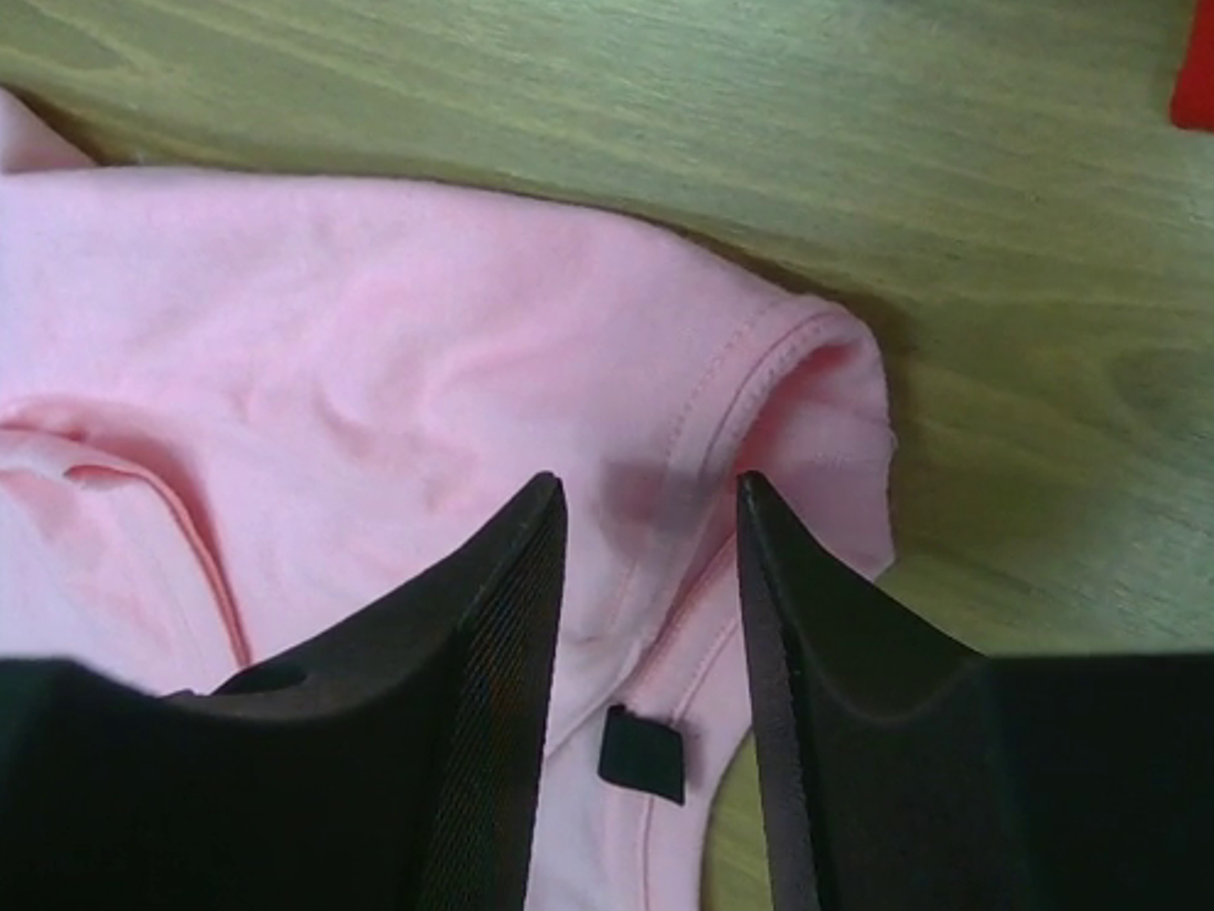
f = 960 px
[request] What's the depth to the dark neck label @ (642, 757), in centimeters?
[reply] ~19 cm
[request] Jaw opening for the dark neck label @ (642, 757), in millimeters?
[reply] ~17 mm
